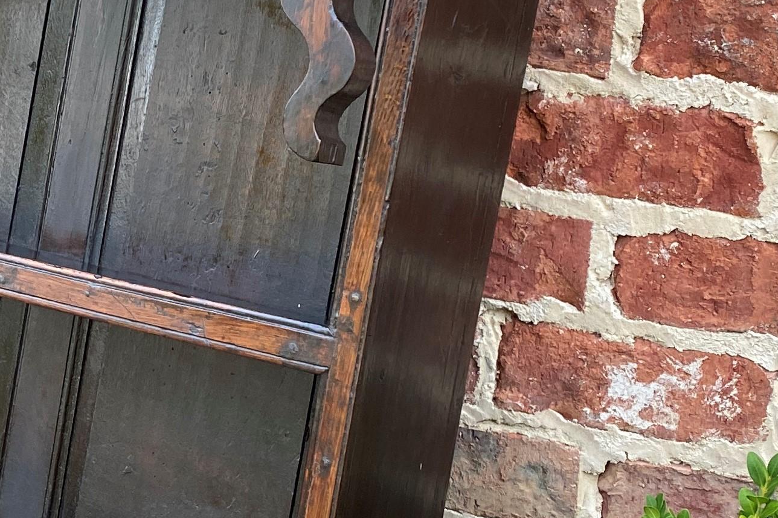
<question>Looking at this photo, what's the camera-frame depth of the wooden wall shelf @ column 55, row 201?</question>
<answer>5 feet</answer>
